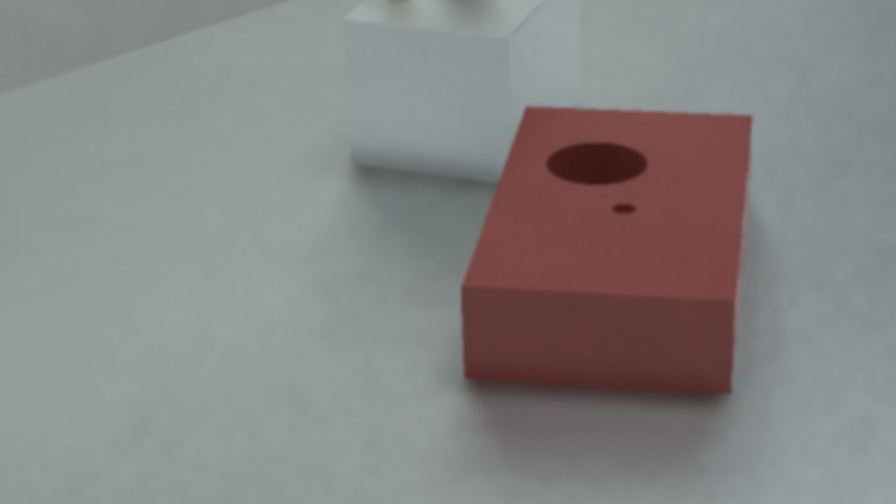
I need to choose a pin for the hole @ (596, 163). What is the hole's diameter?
33 millimetres
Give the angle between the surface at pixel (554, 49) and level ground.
90°
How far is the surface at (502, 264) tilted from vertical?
90°
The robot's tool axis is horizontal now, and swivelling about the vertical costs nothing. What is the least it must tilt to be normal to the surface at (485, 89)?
0°
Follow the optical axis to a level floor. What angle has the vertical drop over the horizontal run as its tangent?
28°
